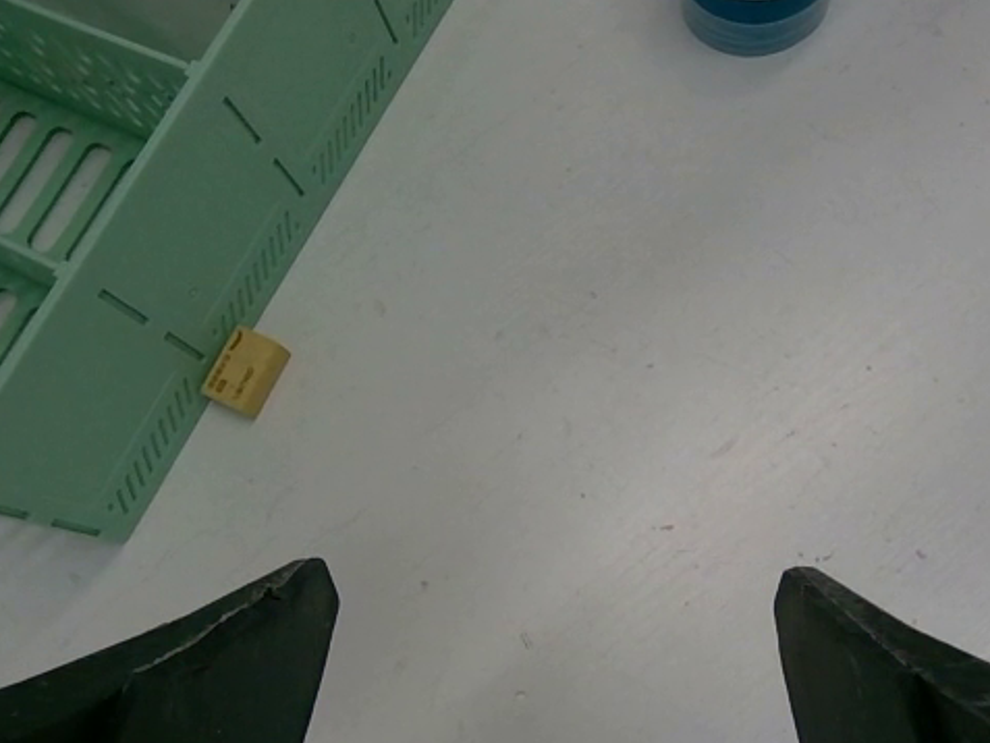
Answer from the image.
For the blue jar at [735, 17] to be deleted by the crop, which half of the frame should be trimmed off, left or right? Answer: Right
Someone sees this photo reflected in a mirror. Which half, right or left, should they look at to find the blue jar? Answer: Left
